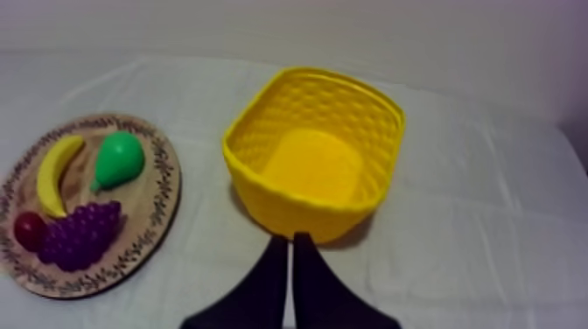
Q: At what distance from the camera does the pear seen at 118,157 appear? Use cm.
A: 39.0
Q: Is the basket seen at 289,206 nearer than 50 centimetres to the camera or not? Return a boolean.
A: true
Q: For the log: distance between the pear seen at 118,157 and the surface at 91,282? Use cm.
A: 16.1
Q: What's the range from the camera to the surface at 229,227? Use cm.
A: 40.5
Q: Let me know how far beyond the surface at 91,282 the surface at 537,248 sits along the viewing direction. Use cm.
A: 11.8
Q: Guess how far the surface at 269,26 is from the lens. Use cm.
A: 59.8
